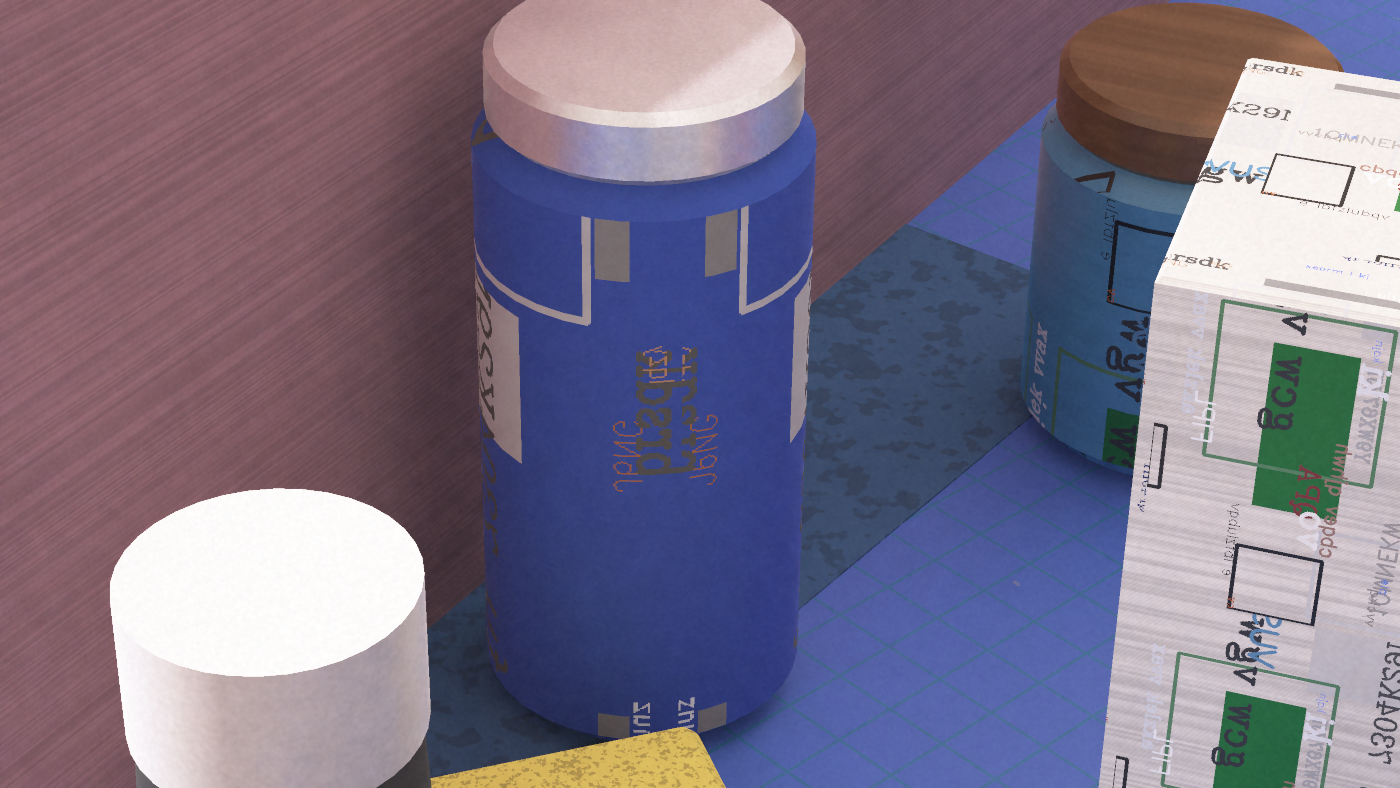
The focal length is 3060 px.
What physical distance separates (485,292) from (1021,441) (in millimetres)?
184

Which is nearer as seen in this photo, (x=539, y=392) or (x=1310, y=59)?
(x=539, y=392)

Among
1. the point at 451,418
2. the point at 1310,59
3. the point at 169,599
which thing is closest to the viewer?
the point at 169,599

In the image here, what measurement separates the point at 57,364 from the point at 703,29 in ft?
0.451

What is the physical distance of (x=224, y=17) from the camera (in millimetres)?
535

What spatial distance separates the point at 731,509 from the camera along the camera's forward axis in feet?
1.959

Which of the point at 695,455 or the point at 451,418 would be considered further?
the point at 451,418

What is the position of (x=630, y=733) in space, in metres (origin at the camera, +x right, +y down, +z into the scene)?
(-0.014, 0.069, 0.622)

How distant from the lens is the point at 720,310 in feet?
1.870

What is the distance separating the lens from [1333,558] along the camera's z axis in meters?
0.403

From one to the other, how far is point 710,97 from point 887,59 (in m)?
0.222

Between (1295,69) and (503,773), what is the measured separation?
219mm

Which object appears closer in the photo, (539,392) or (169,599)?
(169,599)

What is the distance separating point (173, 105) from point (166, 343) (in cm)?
4.6

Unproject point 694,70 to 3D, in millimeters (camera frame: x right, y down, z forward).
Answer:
(-1, -59, 562)

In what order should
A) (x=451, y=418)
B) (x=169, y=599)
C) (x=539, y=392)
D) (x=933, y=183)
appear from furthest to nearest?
(x=933, y=183) → (x=451, y=418) → (x=539, y=392) → (x=169, y=599)

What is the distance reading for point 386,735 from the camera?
0.960 ft

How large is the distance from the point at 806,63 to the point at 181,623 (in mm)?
461

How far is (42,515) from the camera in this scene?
0.535 m

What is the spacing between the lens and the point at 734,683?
62.2cm

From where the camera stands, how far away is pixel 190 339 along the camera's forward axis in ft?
1.824

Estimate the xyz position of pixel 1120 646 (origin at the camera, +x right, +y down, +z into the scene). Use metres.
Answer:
(0.058, 0.035, 0.422)

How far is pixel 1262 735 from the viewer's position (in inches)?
16.61
